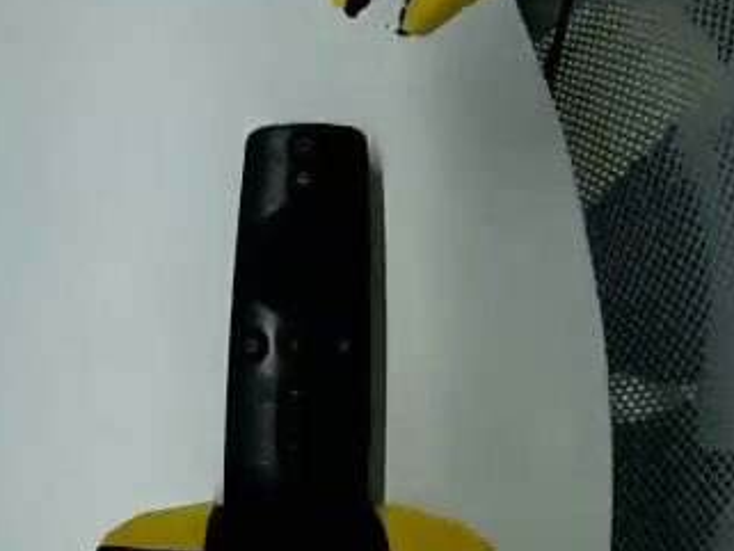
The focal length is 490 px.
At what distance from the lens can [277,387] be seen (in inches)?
4.74

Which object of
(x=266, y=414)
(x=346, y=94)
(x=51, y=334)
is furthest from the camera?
(x=346, y=94)

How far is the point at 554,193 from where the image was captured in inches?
6.71

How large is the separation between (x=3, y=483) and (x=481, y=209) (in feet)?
0.656

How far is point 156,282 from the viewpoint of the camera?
0.150 meters

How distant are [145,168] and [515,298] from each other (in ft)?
0.455

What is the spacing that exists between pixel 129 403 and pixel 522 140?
0.555 feet

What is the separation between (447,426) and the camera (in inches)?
5.81

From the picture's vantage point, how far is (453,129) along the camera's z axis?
173mm

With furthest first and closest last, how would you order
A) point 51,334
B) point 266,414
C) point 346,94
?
point 346,94, point 51,334, point 266,414

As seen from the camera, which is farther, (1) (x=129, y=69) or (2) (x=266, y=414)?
(1) (x=129, y=69)

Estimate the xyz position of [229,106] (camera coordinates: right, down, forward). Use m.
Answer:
(-0.050, -0.063, 0.168)

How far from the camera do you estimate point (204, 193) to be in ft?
0.521

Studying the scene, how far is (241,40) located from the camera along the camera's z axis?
175 mm

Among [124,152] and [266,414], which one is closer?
[266,414]

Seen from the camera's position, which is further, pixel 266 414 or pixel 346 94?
pixel 346 94

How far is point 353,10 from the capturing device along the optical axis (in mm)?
113

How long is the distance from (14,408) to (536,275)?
0.191 m

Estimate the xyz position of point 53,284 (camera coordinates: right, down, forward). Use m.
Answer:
(-0.110, 0.004, 0.146)

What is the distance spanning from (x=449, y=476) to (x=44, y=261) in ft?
0.521

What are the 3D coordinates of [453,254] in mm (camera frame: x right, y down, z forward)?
(29, -7, 161)

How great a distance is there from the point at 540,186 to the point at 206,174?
4.79 inches

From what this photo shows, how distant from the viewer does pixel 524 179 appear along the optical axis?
6.72 inches
